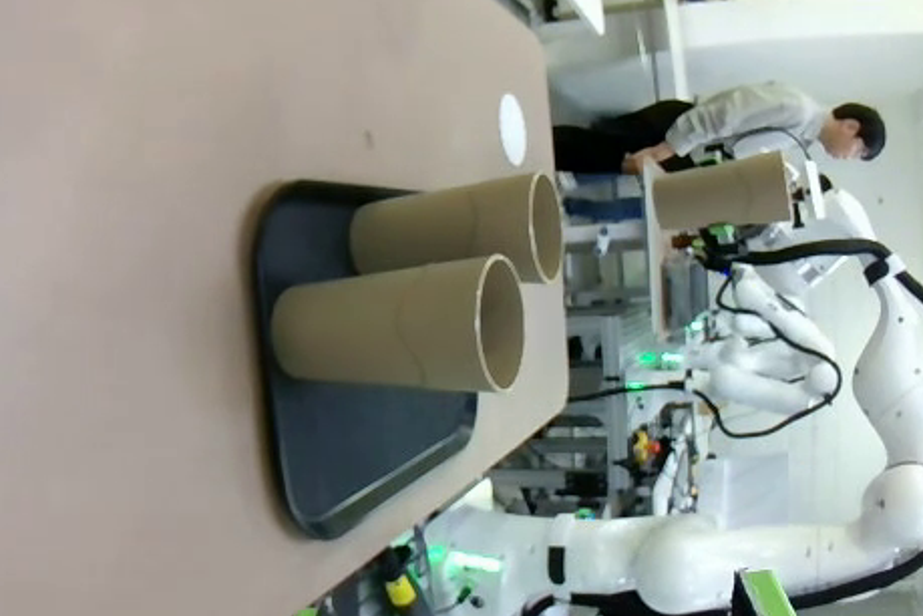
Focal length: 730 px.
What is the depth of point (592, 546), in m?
1.008
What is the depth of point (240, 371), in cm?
46.1
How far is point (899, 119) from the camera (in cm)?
417.5
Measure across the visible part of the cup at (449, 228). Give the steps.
Real span ≈ 17.0 cm
Edges: (350, 228), (560, 228)
Span in pixels = 560 − 350 = 210 px
